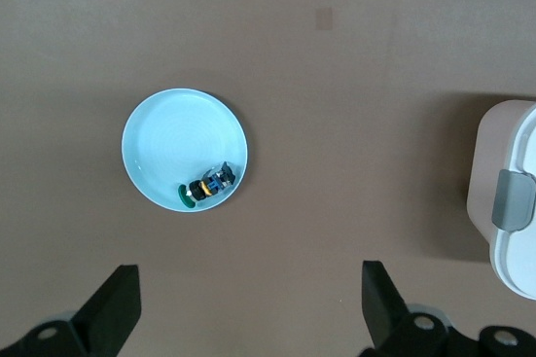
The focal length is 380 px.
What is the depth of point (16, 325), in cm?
63.8
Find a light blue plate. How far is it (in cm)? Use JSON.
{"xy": [180, 132], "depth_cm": 55.7}
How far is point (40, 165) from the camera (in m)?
0.58
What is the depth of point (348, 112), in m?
0.54
